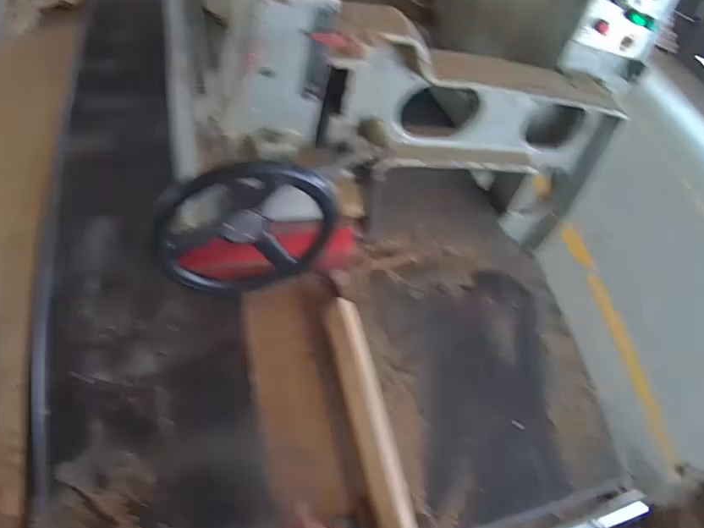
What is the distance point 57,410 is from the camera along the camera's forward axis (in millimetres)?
589

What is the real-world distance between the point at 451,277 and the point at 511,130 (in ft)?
0.929

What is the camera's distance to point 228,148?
27.79 inches

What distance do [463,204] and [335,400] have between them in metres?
0.507

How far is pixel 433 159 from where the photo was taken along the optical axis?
2.819ft

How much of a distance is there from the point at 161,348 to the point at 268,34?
0.448m

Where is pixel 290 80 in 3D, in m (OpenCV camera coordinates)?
(-0.073, -0.245, 0.655)

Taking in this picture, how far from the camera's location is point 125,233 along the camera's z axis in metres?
0.802

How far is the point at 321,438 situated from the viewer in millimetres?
646

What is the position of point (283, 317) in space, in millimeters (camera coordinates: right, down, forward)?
(-98, 75, 735)

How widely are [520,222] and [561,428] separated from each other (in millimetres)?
466

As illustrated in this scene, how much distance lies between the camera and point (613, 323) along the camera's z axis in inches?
89.87

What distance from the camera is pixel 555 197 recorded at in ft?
3.578

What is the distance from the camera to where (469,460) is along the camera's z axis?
0.681 m

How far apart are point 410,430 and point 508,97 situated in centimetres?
54.1

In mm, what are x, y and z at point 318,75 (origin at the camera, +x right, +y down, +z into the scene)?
(-38, -252, 662)

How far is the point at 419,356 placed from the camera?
2.516ft

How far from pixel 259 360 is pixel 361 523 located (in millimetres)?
261
